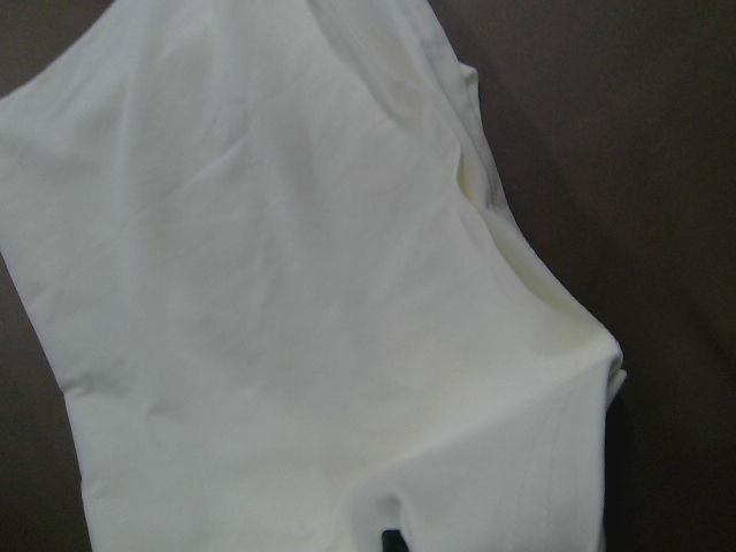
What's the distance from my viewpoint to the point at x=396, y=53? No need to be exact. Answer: 11 in
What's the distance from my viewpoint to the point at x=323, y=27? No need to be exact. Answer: 11 in
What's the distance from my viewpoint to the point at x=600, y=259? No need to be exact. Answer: 10 in
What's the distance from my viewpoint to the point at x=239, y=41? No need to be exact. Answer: 12 in
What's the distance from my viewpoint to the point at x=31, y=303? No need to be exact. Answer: 14 in
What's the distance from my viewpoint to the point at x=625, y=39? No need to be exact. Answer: 10 in
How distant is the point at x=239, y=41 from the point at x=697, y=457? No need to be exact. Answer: 12 in
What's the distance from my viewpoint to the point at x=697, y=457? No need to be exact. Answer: 9 in
